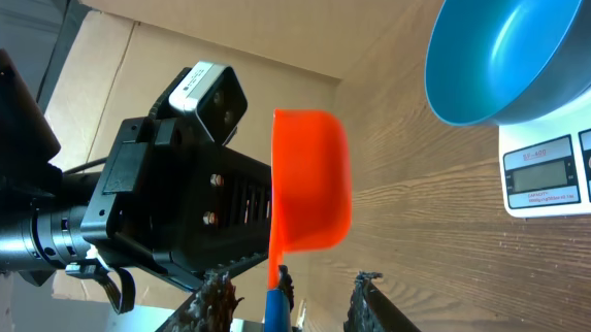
Say how far the point at (122, 44) is from the point at (486, 118). (in mm) No need to be exact.
Answer: About 975 millimetres.
For my depth test, please say which of the point at (568, 284) and the point at (464, 45) is the farther object.
Answer: The point at (464, 45).
What distance separates the point at (28, 318) from the point at (568, 284) (mm)? No need to be exact.
Answer: About 2605 millimetres.
Depth to the point at (253, 154), please. (in mm) No need to be exact.
Answer: About 970 millimetres.
Check whether the point at (28, 318) lies at a greater depth than the point at (95, 53). Yes or no?
Answer: Yes.
what is distance of the point at (122, 44) to the camera
(in mm) No need to be exact.
Answer: About 935 millimetres.
How far away does the point at (486, 118) sit from the point where this was shot (mm)? No need to be exact.
Answer: About 252 millimetres.
